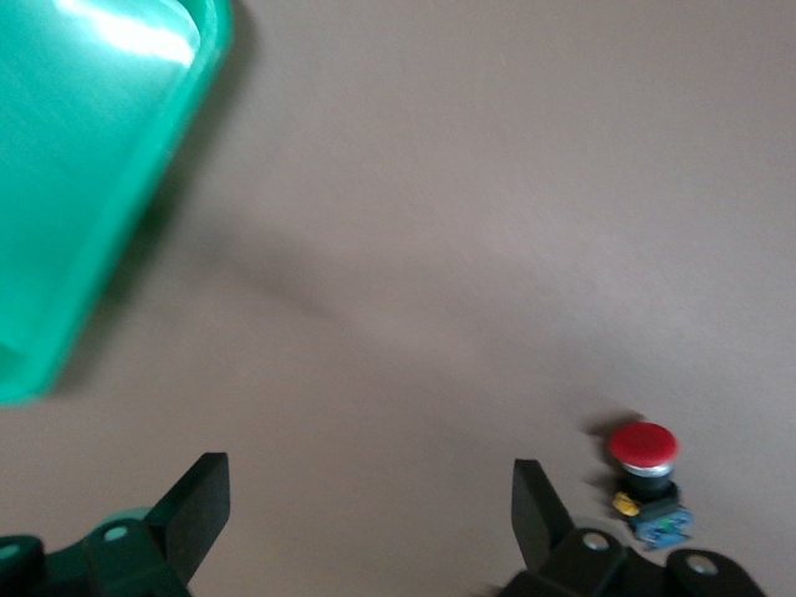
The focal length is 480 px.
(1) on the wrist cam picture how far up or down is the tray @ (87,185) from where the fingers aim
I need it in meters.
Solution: up: 0.117 m
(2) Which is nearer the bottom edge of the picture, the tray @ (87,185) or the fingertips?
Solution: the fingertips
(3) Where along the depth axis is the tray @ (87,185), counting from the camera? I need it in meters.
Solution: around 0.255 m
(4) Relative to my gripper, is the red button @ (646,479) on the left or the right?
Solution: right
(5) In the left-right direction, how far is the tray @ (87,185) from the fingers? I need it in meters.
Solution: left: 0.158 m
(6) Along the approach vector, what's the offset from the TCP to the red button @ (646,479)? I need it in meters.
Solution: around 0.126 m
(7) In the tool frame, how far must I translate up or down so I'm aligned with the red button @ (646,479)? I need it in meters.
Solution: down: 0.057 m
